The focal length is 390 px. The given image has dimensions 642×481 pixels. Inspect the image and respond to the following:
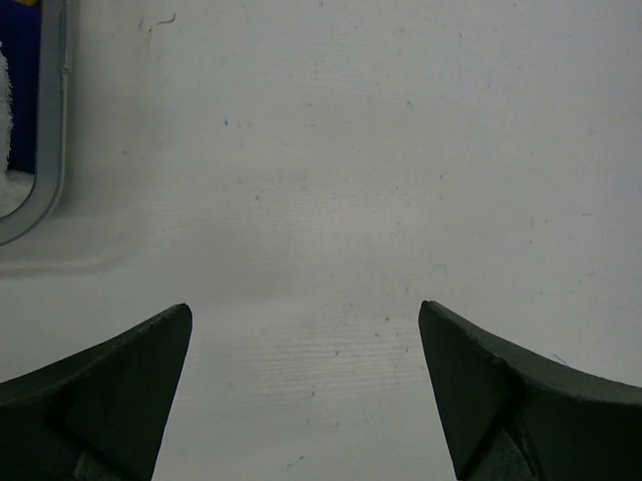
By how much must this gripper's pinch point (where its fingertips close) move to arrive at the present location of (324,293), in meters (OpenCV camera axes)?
(0.006, 0.015, 0.165)

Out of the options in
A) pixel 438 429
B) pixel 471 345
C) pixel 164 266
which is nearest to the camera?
pixel 471 345

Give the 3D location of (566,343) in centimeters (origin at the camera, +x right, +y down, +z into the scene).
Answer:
(22.4, 9.4, 36.4)

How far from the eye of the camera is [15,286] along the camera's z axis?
264 mm

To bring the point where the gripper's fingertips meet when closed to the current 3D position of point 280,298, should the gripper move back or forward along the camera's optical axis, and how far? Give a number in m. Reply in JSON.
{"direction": "forward", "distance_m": 0.157}

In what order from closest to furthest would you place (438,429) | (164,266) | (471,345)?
1. (471,345)
2. (164,266)
3. (438,429)

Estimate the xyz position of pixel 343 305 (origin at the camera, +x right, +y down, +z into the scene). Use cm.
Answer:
(1.3, 5.0, 31.6)

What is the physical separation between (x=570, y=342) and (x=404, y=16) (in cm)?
33.8

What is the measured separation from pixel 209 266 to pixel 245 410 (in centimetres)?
11.2

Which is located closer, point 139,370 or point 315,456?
point 139,370

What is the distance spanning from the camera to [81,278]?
0.274 m

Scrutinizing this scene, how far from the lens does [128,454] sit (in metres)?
0.099

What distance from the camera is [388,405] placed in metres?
0.319

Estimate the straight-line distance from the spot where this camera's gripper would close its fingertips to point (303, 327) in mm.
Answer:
165

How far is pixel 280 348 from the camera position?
302 mm

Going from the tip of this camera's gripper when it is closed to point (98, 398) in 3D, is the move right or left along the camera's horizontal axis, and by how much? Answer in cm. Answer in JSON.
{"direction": "left", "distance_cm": 4.3}

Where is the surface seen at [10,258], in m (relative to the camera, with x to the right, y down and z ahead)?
(-0.217, 0.010, 0.264)

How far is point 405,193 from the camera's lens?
1.102ft

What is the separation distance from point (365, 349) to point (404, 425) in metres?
0.072

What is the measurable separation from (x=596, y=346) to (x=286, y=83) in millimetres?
375

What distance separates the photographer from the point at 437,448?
32.7cm

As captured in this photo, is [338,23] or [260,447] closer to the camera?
[260,447]

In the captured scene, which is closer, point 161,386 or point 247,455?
point 161,386

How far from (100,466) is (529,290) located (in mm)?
360

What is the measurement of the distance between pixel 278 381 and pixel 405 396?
4.23 inches

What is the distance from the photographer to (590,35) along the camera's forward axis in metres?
0.396

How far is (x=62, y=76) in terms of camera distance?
19.6 centimetres
